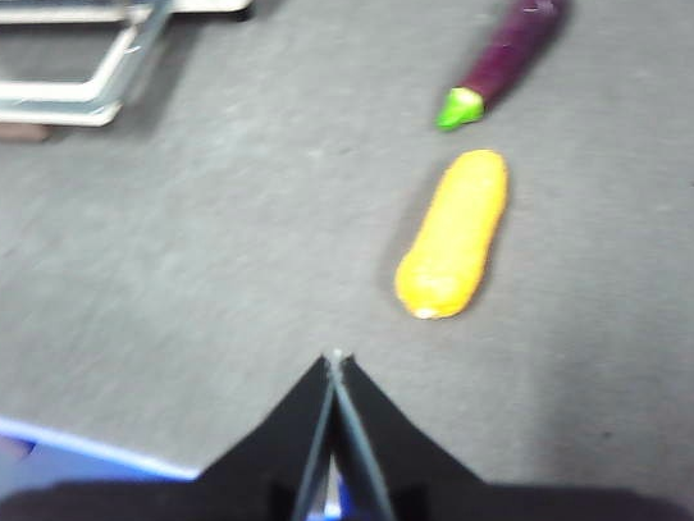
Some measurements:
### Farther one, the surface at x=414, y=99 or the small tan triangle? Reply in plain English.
I don't see a small tan triangle.

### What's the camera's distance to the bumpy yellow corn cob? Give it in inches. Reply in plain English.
Maybe 13.8 in.

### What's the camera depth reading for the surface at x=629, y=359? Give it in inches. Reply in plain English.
13.4 in, roughly.

